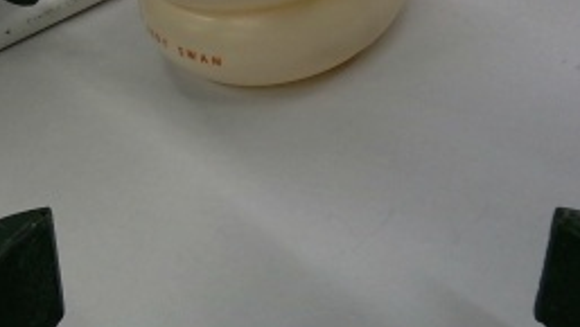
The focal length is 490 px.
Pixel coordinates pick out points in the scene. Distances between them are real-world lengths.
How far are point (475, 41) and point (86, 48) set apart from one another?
0.16 metres

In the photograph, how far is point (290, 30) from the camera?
0.15 metres

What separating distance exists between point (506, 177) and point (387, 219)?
0.04 metres

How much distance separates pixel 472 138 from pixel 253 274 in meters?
0.08

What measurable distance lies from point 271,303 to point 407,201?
0.05 meters

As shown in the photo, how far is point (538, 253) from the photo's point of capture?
13.1cm

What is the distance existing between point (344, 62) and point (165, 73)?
72mm

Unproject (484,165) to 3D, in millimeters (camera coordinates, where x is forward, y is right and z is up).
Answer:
(149, 57, -1)

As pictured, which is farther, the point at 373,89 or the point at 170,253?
the point at 373,89

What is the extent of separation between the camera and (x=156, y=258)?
0.14m

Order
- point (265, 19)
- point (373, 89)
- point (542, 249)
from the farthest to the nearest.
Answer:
point (373, 89) → point (265, 19) → point (542, 249)

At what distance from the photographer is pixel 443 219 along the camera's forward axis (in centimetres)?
14.0

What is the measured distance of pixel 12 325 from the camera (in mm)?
71

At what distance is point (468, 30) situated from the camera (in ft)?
0.60

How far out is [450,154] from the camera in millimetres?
153

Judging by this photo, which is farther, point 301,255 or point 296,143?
point 296,143

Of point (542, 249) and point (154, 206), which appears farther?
point (154, 206)

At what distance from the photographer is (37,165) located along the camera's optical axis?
0.575 ft

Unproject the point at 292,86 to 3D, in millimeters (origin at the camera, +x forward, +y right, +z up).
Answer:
(180, 1, 28)

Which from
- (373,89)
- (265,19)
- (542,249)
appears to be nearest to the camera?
(542,249)

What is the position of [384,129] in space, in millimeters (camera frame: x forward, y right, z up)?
(162, 30, 11)

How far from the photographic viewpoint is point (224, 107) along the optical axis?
17.9 cm
